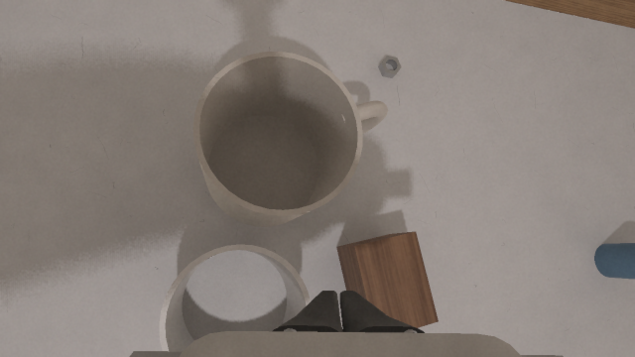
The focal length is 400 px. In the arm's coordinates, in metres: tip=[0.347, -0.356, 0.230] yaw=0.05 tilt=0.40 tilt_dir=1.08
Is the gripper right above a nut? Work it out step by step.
Nut: at (391, 61)
Where the gripper would land: (289, 276)
Gap right in the image: about 0.085 m
Gap up in the image: about 0.183 m
Image right, in the arm's axes = (cos(yaw), sin(yaw)) = (cos(0.05), sin(0.05)) = (0.999, 0.050)
Image up, in the arm's axes = (-sin(yaw), cos(yaw)) = (-0.050, 0.999)
Move = gap right * image right + gap up * image up = 0.085 * (0.999, 0.050) + 0.183 * (-0.050, 0.999) = (0.076, 0.187) m
Goal = tip + move = (0.347, -0.356) + (0.076, 0.187) = (0.423, -0.169) m
Distance to move = sqrt(0.076^2 + 0.187^2) = 0.202 m
Lined up (within 0.02 m)? 0.202 >= 0.02, so no
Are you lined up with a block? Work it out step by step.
Block: at (390, 277)
Where the gripper would land: (289, 276)
Gap right in the image: about 0.061 m
Gap up in the image: about 0.003 m
Image right, in the arm's axes = (cos(yaw), sin(yaw)) = (cos(0.05), sin(0.05)) = (0.999, 0.050)
Image up, in the arm's axes = (-sin(yaw), cos(yaw)) = (-0.050, 0.999)
Move = gap right * image right + gap up * image up = 0.061 * (0.999, 0.050) + 0.003 * (-0.050, 0.999) = (0.061, 0.006) m
Goal = tip + move = (0.347, -0.356) + (0.061, 0.006) = (0.408, -0.350) m
Distance to move = sqrt(0.061^2 + 0.006^2) = 0.061 m
Lined up (within 0.02 m)? 0.061 >= 0.02, so no
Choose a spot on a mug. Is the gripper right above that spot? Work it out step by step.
Mug: at (230, 296)
Where the gripper would land: (289, 276)
Gap right in the image: about -0.044 m
Gap up in the image: about -0.013 m
Image right, in the arm's axes = (cos(yaw), sin(yaw)) = (cos(0.05), sin(0.05)) = (0.999, 0.050)
Image up, in the arm's axes = (-sin(yaw), cos(yaw)) = (-0.050, 0.999)
Move = gap right * image right + gap up * image up = -0.044 * (0.999, 0.050) + (-0.013) * (-0.050, 0.999) = (-0.043, -0.015) m
Goal = tip + move = (0.347, -0.356) + (-0.043, -0.015) = (0.304, -0.371) m
Distance to move = sqrt((-0.043)^2 + (-0.015)^2) = 0.046 m
Lined up (within 0.02 m)? 0.046 >= 0.02, so no
